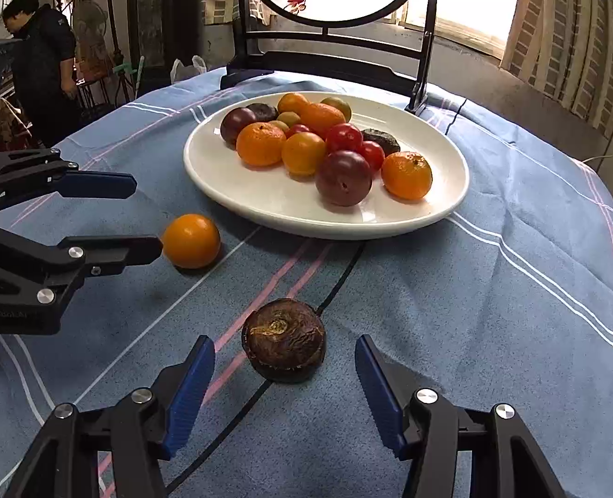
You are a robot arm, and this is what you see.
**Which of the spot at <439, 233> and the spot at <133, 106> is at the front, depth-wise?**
spot at <439, 233>

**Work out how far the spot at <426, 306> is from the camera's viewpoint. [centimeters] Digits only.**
15.9

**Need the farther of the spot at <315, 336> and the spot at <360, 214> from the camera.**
spot at <360, 214>

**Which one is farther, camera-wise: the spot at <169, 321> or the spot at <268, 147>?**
spot at <268, 147>

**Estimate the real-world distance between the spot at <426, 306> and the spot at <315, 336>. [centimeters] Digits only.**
7.7

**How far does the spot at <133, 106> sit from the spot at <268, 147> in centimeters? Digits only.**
36.0

